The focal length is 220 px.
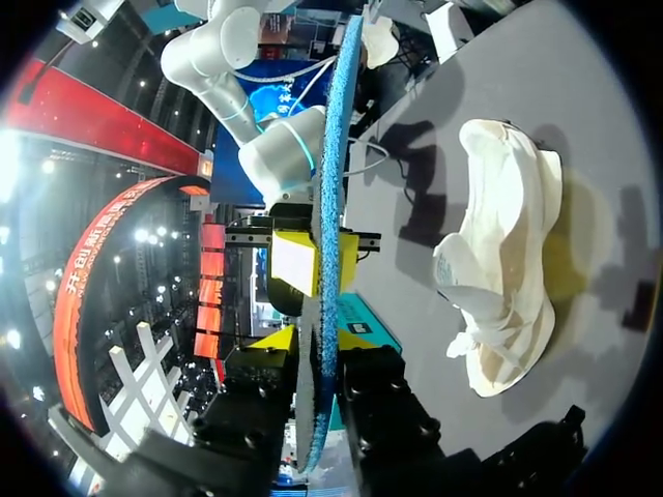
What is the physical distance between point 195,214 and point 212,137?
276.1cm

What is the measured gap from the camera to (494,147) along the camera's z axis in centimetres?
13.3

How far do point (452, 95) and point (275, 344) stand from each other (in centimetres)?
44.7

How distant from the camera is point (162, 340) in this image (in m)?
4.404

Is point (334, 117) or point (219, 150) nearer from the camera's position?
point (334, 117)

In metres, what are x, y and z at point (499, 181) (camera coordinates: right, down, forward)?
(0.164, -0.062, 0.149)

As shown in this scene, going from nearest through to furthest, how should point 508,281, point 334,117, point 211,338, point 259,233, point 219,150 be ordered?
1. point 334,117
2. point 508,281
3. point 259,233
4. point 219,150
5. point 211,338

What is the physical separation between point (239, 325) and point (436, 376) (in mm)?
6963

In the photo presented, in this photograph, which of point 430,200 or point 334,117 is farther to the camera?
point 430,200

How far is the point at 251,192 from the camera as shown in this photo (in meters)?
2.196

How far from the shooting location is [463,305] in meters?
0.128

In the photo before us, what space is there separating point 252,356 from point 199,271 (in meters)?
7.236

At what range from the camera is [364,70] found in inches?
96.83

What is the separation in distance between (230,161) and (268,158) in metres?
2.151

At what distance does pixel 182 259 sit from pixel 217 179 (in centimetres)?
515.6

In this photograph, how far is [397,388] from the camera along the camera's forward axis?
6.2cm

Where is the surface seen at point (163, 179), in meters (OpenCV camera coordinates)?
(-4.005, -1.698, 4.199)

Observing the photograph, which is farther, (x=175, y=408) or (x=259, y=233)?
(x=175, y=408)

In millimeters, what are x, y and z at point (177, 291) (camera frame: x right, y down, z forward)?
(-4552, 1361, 5645)

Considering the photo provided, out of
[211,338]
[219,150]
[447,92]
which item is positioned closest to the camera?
[447,92]

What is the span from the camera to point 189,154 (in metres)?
5.081

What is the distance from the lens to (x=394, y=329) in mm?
481

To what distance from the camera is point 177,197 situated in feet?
17.059
